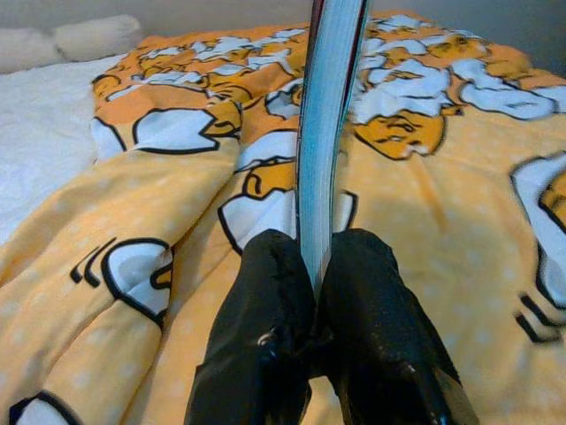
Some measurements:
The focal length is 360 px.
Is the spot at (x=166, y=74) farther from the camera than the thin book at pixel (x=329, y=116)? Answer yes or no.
yes

